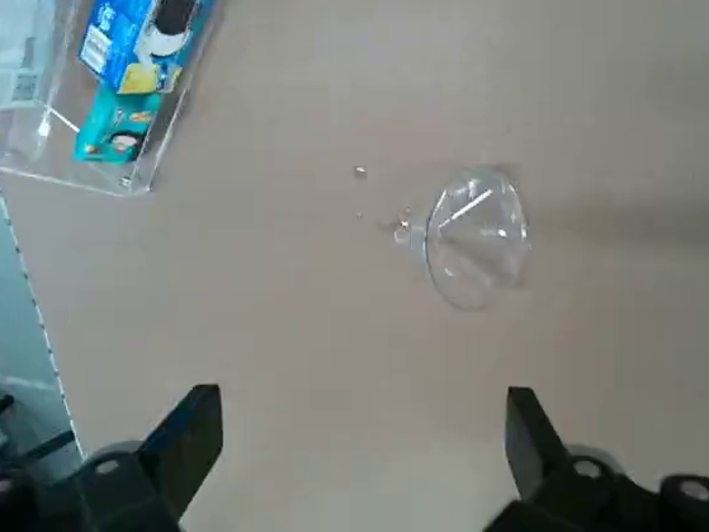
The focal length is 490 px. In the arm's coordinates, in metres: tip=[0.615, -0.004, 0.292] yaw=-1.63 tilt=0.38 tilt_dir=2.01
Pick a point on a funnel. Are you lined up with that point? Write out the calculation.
Funnel: at (482, 239)
Going straight down, the gripper lands at: (502, 195)
Offset right in the picture ≈ -0.016 m
Offset up in the picture ≈ -0.041 m
Picture right, in the arm's axes = (cos(yaw), sin(yaw)) = (cos(-1.63), sin(-1.63)) = (-0.059, -0.998)
Picture up, in the arm's axes = (-sin(yaw), cos(yaw)) = (0.998, -0.059)
Move = offset right × picture right + offset up × picture up = -0.016 × (-0.059, -0.998) + (-0.041) × (0.998, -0.059) = (-0.040, 0.018) m
Goal = tip + move = (0.615, -0.004) + (-0.040, 0.018) = (0.575, 0.014) m
Distance to move = √((-0.040)² + 0.018²) = 0.044 m
Lined up (within 0.02 m)? 0.044 ≥ 0.02, so no
